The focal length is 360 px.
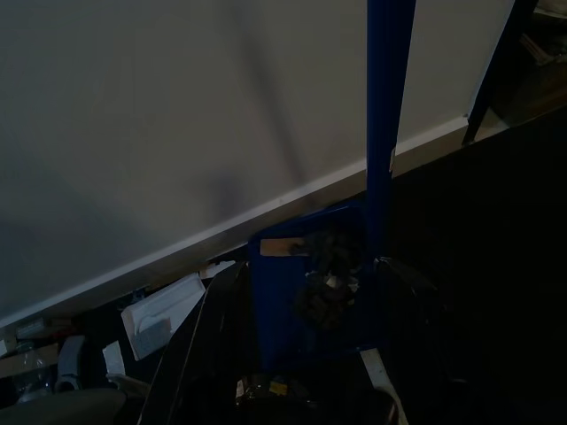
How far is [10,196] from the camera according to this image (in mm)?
421

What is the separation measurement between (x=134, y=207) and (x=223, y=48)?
268mm

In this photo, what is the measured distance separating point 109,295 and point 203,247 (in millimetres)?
217

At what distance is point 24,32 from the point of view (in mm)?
276

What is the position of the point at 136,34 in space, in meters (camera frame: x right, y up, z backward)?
(-0.125, 0.151, -0.306)

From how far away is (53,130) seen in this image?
36.4 centimetres

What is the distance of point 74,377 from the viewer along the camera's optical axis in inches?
25.69

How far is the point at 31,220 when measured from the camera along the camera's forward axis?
46.6 centimetres

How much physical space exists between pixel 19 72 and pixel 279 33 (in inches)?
9.18

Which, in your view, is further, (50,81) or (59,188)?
(59,188)

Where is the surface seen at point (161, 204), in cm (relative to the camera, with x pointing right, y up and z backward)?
(-17.4, 0.7, -51.7)

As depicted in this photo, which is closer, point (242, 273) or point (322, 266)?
point (242, 273)

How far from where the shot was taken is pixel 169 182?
48.4 cm

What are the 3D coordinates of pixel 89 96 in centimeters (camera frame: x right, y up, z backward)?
(-18.5, 10.9, -34.3)

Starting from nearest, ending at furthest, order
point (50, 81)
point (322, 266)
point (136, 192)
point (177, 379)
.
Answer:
point (177, 379)
point (50, 81)
point (136, 192)
point (322, 266)

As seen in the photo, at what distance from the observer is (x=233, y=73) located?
0.37m

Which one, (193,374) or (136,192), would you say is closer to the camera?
(193,374)

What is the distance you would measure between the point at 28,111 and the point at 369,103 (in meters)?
0.33

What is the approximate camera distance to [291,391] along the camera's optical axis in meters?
0.60

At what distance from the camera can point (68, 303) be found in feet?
2.17

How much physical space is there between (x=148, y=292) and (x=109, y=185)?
1.020 ft

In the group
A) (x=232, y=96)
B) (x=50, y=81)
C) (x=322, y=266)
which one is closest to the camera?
(x=50, y=81)

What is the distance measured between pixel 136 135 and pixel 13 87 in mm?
117
